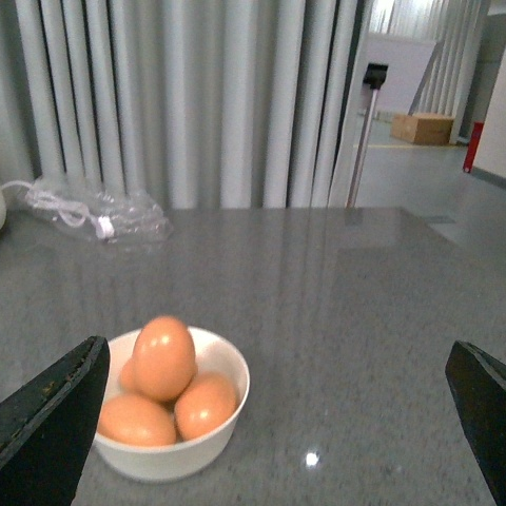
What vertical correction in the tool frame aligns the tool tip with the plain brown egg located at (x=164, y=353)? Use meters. down 0.121 meters
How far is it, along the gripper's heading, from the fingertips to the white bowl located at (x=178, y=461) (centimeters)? roughly 8.0 centimeters
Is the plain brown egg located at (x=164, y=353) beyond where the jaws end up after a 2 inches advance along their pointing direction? yes
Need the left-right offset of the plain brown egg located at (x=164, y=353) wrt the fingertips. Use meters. left 0.055 meters
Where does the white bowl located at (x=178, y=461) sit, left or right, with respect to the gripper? left
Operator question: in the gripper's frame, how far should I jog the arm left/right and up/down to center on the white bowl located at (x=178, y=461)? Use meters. left 0.043 meters, down 0.161 meters
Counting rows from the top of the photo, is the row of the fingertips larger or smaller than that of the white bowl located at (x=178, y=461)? smaller
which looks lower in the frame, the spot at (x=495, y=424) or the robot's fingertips the spot at (x=495, y=424)
